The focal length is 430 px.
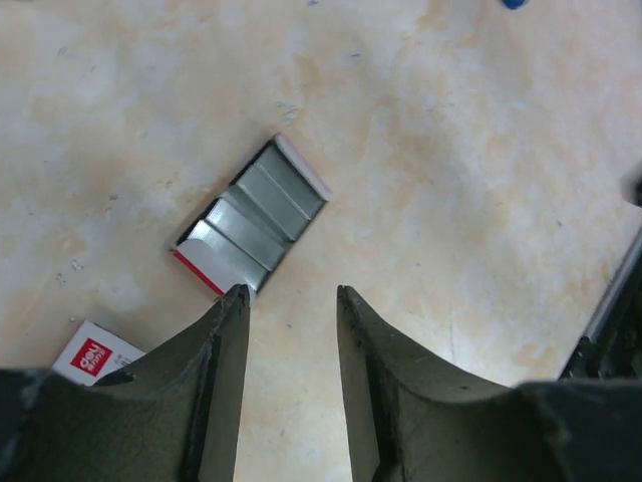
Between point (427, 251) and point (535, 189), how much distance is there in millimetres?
125

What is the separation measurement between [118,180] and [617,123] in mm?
438

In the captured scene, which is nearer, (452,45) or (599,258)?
(452,45)

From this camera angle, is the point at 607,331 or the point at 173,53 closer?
the point at 173,53

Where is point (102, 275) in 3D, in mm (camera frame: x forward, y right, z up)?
(155, -81, -13)

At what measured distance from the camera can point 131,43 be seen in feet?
0.543

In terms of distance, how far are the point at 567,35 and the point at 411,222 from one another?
0.811 feet

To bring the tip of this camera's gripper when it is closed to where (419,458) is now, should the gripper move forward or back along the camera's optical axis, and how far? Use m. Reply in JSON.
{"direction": "back", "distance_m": 0.090}

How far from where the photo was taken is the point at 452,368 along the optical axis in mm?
84

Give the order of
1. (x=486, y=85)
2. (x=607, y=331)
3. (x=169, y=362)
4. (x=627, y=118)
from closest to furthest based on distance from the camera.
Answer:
(x=169, y=362)
(x=486, y=85)
(x=607, y=331)
(x=627, y=118)

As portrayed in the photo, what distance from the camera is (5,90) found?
0.140 m

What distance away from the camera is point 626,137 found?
0.422 metres

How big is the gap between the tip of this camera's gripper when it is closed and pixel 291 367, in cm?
6.4

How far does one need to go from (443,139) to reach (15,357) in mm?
243

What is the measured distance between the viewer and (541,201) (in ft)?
1.081

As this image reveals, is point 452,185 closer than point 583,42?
Yes

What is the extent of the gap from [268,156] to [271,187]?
14 mm

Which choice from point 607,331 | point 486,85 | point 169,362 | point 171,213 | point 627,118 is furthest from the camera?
point 627,118

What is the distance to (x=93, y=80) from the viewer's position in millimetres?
157

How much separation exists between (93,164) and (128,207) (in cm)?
2.0

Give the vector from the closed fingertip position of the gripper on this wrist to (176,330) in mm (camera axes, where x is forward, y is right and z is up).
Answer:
(21, -48, -17)

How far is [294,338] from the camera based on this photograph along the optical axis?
202mm

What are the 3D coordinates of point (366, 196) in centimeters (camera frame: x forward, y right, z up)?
(23.2, 2.4, 2.4)

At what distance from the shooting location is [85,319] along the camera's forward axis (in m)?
0.151

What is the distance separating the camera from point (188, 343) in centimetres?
9.2

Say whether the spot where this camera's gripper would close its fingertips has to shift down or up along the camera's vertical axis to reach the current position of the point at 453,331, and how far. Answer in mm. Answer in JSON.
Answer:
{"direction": "down", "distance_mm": 35}

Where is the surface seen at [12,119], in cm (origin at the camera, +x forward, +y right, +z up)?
(14.1, -10.6, 4.2)
